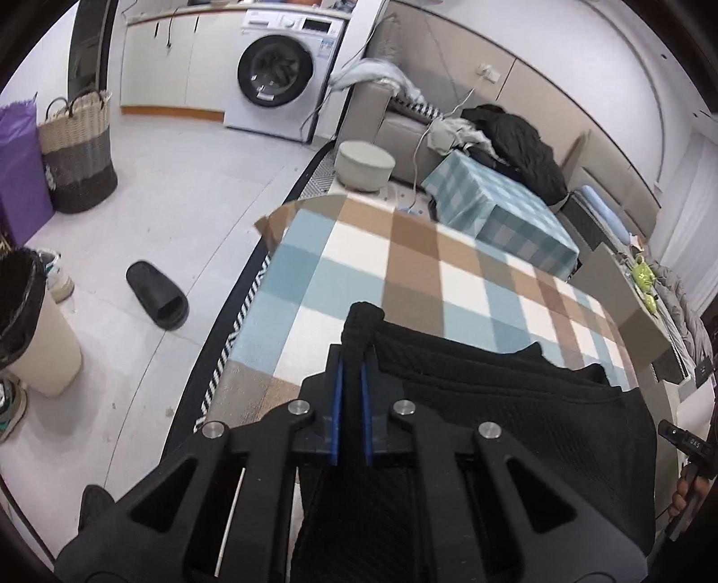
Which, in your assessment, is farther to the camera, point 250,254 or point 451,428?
point 250,254

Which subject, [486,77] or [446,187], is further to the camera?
[486,77]

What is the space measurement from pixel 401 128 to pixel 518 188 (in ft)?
2.551

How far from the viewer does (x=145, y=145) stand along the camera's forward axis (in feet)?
4.466

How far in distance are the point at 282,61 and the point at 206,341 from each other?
1819mm

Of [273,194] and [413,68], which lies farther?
[413,68]

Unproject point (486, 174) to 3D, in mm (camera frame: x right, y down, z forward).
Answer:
(694, -553, 1218)

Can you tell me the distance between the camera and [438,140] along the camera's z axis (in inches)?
54.75

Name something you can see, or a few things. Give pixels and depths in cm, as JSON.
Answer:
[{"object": "black slipper", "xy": [157, 298], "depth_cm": 69.1}]

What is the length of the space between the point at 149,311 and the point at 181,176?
2.965ft

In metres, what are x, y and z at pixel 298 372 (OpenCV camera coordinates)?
(-0.040, 0.069, 0.205)

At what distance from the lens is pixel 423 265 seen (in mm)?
344

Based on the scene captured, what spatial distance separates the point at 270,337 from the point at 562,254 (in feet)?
4.519

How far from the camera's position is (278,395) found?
187 millimetres

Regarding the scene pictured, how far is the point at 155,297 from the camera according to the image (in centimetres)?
69.1

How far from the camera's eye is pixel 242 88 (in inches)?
58.87

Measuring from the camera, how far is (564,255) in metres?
1.047

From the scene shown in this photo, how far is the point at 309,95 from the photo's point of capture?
1.568 metres
